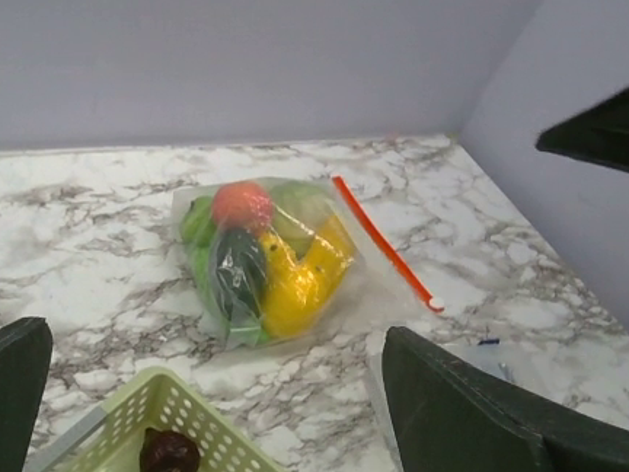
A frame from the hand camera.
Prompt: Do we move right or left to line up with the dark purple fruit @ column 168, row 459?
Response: left

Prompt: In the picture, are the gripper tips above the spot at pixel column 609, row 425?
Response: yes

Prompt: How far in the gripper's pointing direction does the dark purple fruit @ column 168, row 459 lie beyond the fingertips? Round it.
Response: 10 centimeters

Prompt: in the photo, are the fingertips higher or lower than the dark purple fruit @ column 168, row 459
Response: higher

